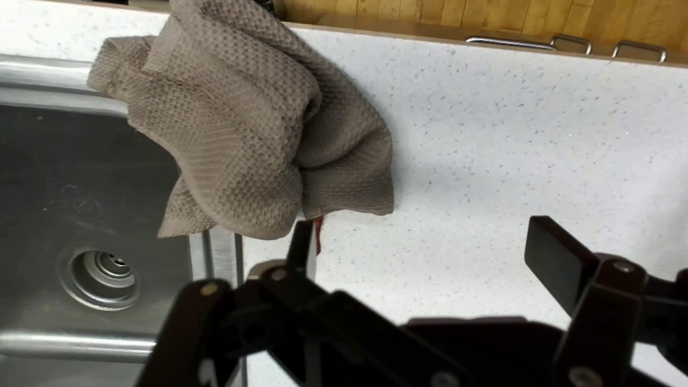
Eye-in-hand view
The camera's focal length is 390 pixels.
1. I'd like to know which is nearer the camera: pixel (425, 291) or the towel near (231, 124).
the towel near (231, 124)
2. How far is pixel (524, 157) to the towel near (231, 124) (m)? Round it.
0.24m
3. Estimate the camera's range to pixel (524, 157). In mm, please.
336mm
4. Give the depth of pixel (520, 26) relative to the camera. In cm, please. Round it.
108cm
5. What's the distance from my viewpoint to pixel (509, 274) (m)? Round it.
0.40m
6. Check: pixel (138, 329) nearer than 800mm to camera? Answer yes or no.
yes
